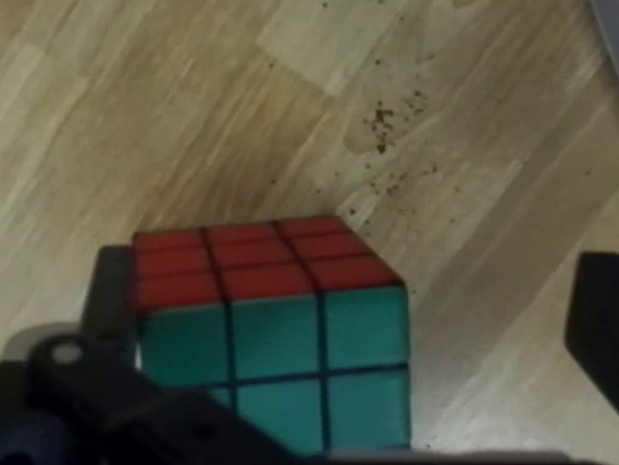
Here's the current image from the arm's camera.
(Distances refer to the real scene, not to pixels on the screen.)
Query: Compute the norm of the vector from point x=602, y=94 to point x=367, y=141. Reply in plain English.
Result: About 2.5in.
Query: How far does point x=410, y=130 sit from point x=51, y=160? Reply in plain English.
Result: Close to 3.7in.
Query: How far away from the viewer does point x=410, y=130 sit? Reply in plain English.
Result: Maybe 8.3in.
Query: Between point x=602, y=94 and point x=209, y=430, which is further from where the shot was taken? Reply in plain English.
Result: Point x=602, y=94, it's more distant.
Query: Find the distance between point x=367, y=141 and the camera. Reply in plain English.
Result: 8.3in, roughly.
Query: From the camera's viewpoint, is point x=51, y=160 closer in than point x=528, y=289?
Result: Yes
